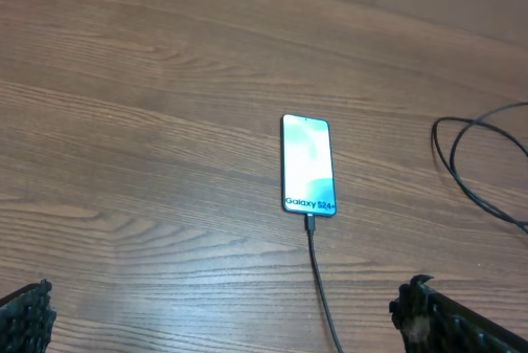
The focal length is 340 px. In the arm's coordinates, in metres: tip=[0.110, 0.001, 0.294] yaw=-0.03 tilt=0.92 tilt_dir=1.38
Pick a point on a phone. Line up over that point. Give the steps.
Phone: pixel (310, 197)
Where the gripper would land: (153, 333)
Error right in the picture ≈ 0.197 m
Error up in the picture ≈ 0.173 m
Picture right, in the arm's axes = (cos(yaw), sin(yaw)) = (cos(-0.03), sin(-0.03)) = (1.000, -0.030)
Picture up, in the arm's axes = (-sin(yaw), cos(yaw)) = (0.030, 1.000)
Move = error right × picture right + error up × picture up = 0.197 × (1.000, -0.030) + 0.173 × (0.030, 1.000) = (0.202, 0.167) m
Goal = tip + move = (0.110, 0.001) + (0.202, 0.167) = (0.312, 0.168) m
Length of the move = √(0.202² + 0.167²) = 0.262 m
Lined up already (within 0.02 m)? 0.262 ≥ 0.02, so no
